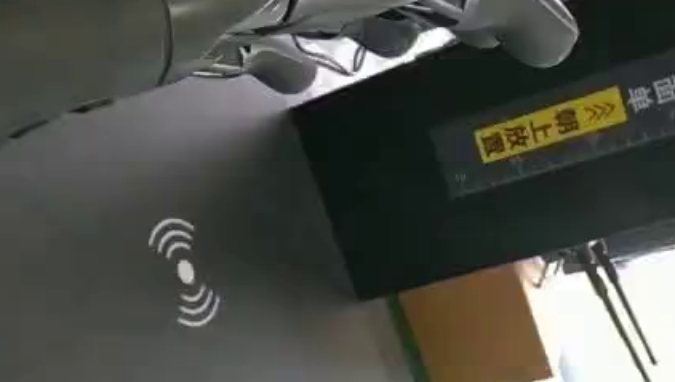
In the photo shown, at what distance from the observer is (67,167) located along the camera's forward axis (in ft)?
0.904

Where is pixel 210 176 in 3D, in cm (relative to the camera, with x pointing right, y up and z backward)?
(-6.5, 0.7, -36.7)

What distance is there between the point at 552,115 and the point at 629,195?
0.064 metres

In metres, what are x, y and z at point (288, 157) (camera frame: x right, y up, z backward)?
(-0.031, 0.022, -0.458)

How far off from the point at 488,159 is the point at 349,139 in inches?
3.61

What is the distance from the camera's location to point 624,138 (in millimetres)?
376

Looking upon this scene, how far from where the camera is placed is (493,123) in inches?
15.96

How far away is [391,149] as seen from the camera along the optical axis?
43.6 centimetres

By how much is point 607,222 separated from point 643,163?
4.0cm

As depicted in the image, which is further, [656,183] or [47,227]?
[656,183]

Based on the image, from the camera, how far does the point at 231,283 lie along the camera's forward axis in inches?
13.86

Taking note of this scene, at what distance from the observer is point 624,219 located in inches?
15.14

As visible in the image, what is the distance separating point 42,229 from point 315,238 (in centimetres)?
22.4

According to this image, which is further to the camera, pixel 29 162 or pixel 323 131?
pixel 323 131

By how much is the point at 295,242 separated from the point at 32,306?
20.7 cm

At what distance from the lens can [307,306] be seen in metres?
0.420

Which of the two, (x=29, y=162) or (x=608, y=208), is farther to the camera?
(x=608, y=208)

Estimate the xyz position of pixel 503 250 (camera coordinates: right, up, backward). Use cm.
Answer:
(10.3, -3.7, -41.7)

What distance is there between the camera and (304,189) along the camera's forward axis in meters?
0.466

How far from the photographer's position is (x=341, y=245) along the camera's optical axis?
46.0 centimetres

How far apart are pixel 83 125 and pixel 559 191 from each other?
25.8 centimetres
